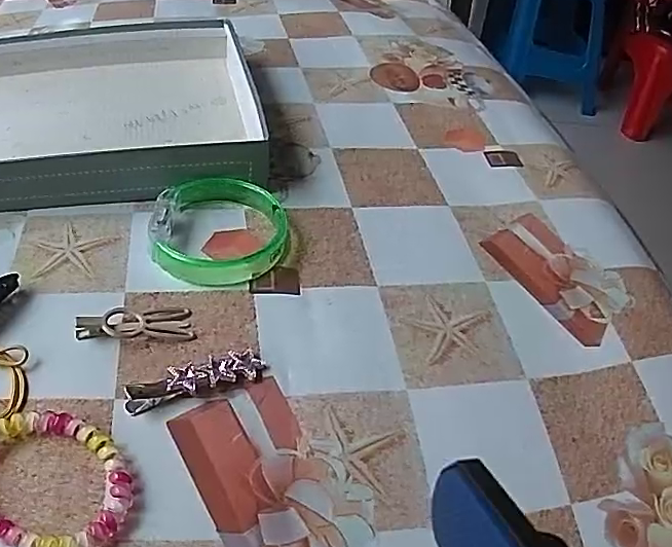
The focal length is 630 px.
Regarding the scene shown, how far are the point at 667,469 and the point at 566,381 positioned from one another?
2.68 inches

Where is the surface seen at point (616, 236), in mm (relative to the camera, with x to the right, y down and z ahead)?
(183, -23, 380)

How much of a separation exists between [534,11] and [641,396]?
1.64m

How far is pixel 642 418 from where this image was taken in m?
0.28

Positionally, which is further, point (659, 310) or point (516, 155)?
point (516, 155)

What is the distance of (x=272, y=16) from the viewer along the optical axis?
605 mm

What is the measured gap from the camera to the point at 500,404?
0.28 metres

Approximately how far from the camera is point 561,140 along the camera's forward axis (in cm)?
46.9

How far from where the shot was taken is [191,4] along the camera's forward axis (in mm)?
625

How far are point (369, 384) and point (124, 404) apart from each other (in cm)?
10.7

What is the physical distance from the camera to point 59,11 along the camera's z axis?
1.975 ft

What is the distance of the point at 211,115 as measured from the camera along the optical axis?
1.421 ft

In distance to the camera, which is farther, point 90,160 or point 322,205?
point 322,205

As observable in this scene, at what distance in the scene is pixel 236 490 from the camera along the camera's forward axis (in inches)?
9.10

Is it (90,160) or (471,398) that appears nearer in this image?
(471,398)

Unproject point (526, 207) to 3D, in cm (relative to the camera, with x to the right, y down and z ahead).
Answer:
(12.5, -4.2, 39.4)

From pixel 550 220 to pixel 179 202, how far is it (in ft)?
0.75
